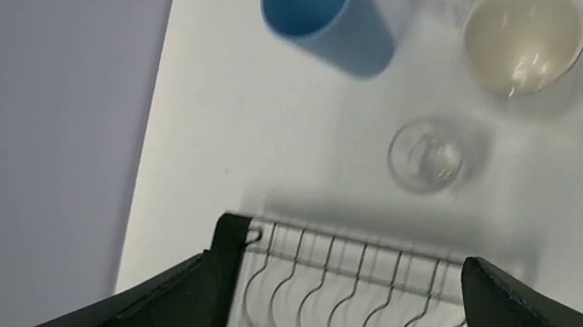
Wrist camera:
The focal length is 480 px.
Which side should I shove the cream mug from, left or right, so it slides out of the frame across the more distant side edge?
A. left
B. right
Answer:
B.
If the arm must stay on the far side of the blue tumbler from the cream mug, which side of the blue tumbler should it be on, right or left?
A. left
B. right
Answer:
A.
